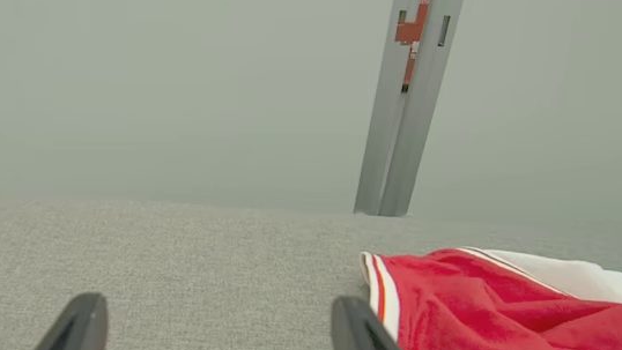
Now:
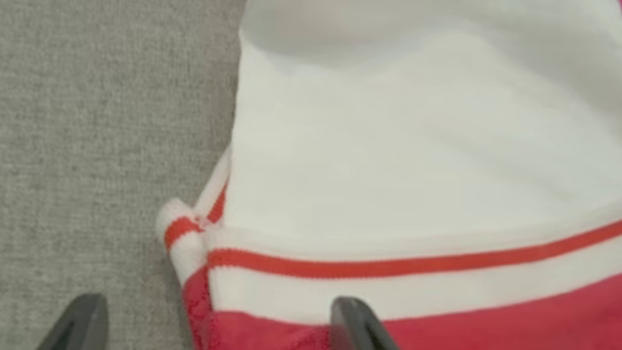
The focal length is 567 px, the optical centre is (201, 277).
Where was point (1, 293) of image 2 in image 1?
out of view
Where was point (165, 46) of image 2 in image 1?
[264, 323]
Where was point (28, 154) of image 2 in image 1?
out of view
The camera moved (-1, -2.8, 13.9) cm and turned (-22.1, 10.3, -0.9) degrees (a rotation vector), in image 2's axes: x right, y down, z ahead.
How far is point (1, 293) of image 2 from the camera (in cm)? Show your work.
Same point in image 1: out of view, so can't triangulate
Depth by eye ≈ 11.6 cm
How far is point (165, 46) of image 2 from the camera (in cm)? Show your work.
Same point in image 1: (264, 323)
Lens distortion: small
With the camera's turn undone = (264, 323) rotated by (22.1, -10.3, 0.9) degrees = (162, 98)
Disparity in y = 98 − 46 = 52 px
Pixels from centre = 98 − 277 = -179 px
Depth = (focal length × move down − pixels from centre × move ahead) / disparity = (567 × (-2.8) − (-179) × 13.9) / 52 = (-1587.6 − (-2488.1)) / 52 = 900.5 / 52 = 17.3 cm
